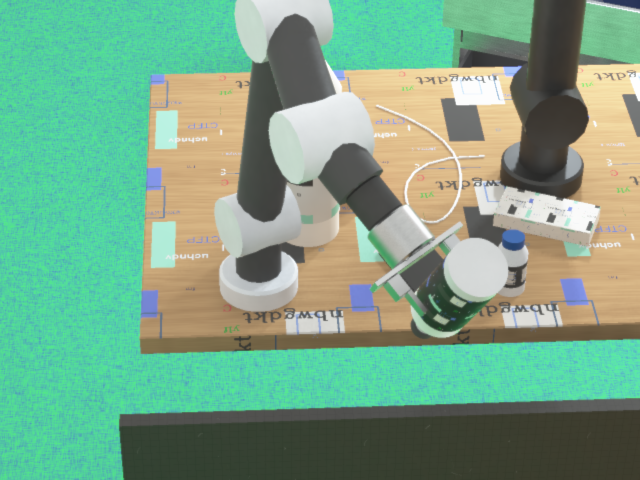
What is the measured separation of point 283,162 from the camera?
185.7 centimetres

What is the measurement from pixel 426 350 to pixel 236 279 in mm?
1298

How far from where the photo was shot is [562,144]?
2.420 meters

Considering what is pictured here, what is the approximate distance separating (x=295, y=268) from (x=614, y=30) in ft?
4.844

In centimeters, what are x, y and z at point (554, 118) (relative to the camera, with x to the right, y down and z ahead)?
(32.8, -17.0, 239.1)

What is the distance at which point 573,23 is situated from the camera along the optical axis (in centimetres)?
232.0

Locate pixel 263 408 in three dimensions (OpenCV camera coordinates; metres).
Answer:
(-0.111, 0.332, 3.367)

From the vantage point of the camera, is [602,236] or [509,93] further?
[509,93]

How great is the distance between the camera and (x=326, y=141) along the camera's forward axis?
5.952ft

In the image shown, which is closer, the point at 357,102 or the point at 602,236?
the point at 357,102

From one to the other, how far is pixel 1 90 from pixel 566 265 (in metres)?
2.274

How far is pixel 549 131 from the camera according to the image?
94.62 inches

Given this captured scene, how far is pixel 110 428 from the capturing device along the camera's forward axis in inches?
130.62

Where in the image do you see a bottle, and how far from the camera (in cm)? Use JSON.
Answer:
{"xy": [514, 262], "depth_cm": 226.2}

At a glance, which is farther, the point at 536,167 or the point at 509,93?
the point at 509,93

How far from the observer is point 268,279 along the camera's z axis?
7.420 ft

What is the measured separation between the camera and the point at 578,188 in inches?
97.90

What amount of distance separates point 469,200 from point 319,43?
1.969ft
